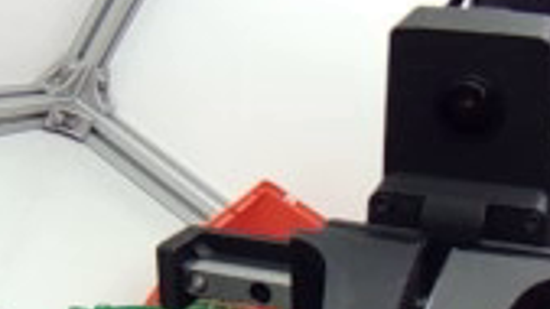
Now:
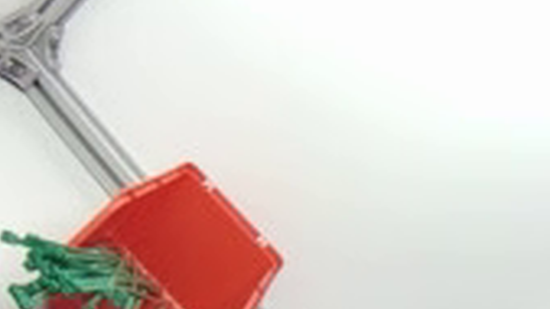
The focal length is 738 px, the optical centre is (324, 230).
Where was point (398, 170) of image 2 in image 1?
hidden
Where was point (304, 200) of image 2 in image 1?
hidden
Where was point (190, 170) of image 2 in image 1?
[268, 189]
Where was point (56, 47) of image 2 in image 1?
[105, 89]
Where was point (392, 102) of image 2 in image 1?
hidden
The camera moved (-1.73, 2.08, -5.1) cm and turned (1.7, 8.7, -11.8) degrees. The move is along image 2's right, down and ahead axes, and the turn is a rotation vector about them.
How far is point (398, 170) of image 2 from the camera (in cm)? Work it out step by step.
In image 1: hidden, so can't triangulate
Depth ≈ 82.8 cm
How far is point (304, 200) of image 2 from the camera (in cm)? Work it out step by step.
In image 1: hidden, so can't triangulate
Depth ≈ 85.1 cm
